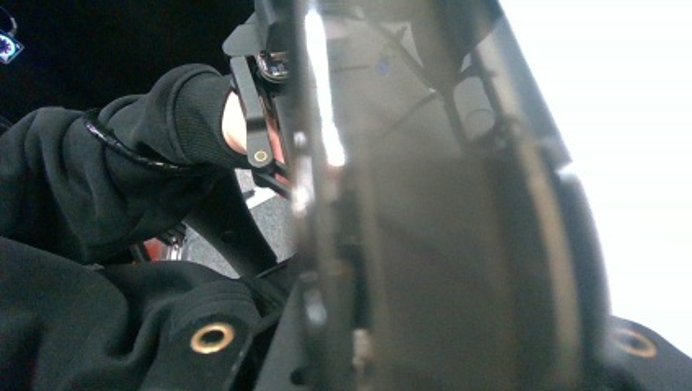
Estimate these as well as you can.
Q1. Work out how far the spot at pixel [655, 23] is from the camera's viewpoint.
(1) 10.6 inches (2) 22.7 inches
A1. 1

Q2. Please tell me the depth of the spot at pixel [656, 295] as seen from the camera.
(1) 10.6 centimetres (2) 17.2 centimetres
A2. 2

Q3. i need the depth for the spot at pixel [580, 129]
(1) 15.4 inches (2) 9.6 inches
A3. 2

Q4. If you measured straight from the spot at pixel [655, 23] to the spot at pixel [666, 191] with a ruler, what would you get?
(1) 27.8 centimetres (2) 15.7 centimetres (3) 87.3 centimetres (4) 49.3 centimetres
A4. 2

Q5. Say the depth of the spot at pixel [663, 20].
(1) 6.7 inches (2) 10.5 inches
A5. 2

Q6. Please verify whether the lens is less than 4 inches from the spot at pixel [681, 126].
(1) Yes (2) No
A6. 2

